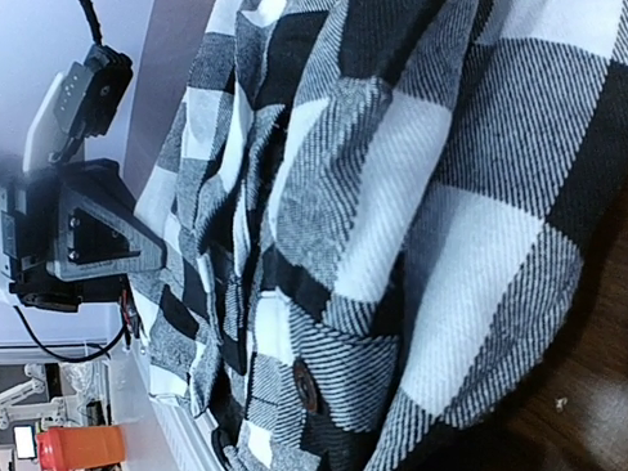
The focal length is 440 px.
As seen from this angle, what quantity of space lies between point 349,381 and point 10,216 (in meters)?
0.225

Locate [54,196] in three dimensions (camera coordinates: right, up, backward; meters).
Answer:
(-0.155, 0.023, -0.229)

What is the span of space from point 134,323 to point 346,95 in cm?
46.8

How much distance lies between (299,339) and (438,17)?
0.085 meters

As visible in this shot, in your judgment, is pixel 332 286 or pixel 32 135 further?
pixel 32 135

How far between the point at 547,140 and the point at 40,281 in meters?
0.527

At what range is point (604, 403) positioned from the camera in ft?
0.268

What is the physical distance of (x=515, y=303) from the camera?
8.6 cm

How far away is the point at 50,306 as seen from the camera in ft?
1.531

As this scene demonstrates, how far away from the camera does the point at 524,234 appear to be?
85 mm

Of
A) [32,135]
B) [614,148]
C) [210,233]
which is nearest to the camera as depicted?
[614,148]

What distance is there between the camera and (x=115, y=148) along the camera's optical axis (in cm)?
67.3

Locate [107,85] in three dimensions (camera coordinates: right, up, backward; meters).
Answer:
(-0.121, 0.087, -0.226)

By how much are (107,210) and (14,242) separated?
2.53 inches

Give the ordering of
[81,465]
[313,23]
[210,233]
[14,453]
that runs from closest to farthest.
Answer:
[313,23] < [210,233] < [81,465] < [14,453]

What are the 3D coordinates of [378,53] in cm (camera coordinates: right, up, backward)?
(1.4, 4.2, -9.3)

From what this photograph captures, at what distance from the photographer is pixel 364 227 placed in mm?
98

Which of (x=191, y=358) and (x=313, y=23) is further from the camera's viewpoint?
(x=191, y=358)

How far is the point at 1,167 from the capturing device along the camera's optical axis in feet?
0.847

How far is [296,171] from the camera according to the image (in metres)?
0.107

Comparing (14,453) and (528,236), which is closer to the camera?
(528,236)

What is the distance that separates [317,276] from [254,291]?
0.239ft

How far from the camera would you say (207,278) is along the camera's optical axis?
0.204 meters
